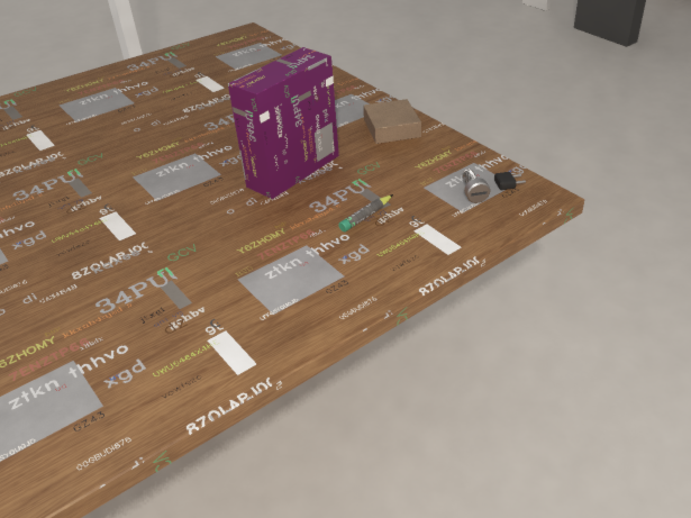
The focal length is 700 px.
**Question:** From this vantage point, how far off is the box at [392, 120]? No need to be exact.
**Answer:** 1242 mm

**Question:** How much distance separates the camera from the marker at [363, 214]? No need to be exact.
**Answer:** 1059 mm

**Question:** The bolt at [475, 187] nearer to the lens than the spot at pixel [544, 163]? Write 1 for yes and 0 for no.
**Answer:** 1

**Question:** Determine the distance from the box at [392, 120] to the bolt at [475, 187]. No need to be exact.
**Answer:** 251 mm

